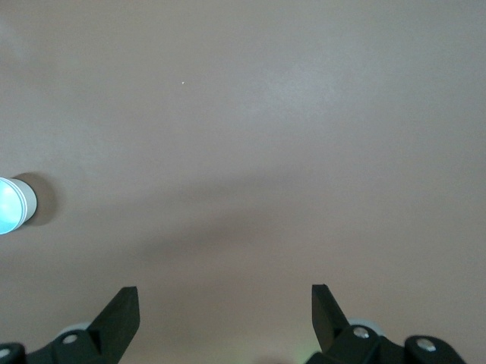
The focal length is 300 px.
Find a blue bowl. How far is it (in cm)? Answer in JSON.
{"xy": [9, 206], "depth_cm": 58.3}
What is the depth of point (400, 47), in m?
0.56
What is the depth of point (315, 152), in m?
0.60
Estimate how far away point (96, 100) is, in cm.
61.4
